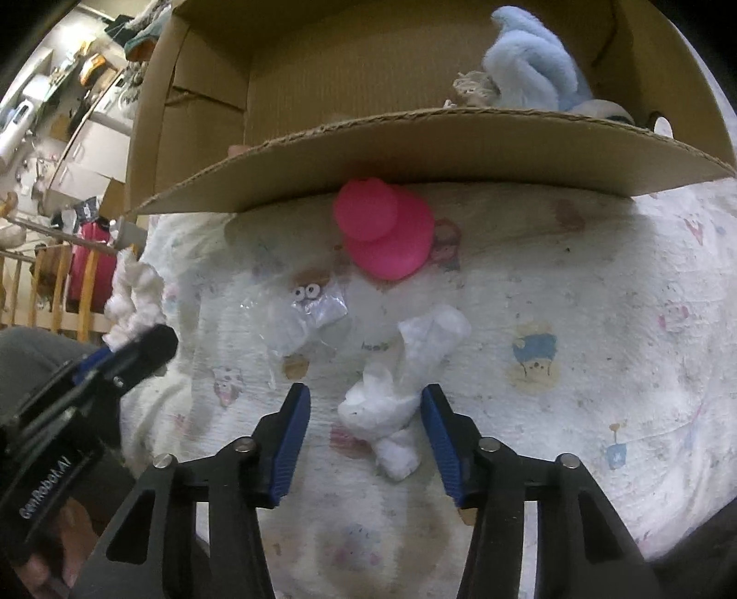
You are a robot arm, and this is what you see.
(1) Estimate the offset from the camera to the pink rubber duck in centimeters, expressed along x right, y up, z backward.
Solution: (0.7, 3.6, -11.2)
(2) How is the crumpled white tissue wad positioned relative to the camera? Give its x, y, z in centimeters, where the axes are x right, y up, z backward.
Solution: (1.4, -3.3, -11.1)
